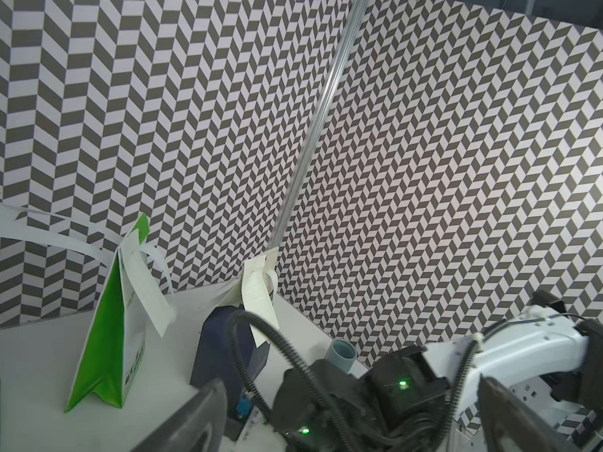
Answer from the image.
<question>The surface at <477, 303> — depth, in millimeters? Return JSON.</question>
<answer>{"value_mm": 578}</answer>
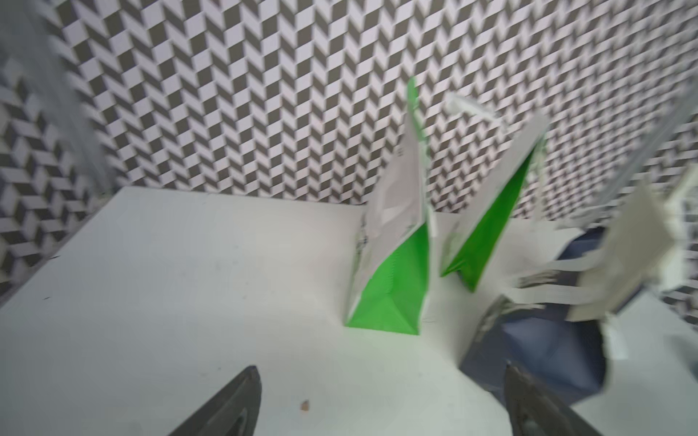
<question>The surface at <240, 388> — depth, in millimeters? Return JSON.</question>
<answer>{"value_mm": 78}</answer>
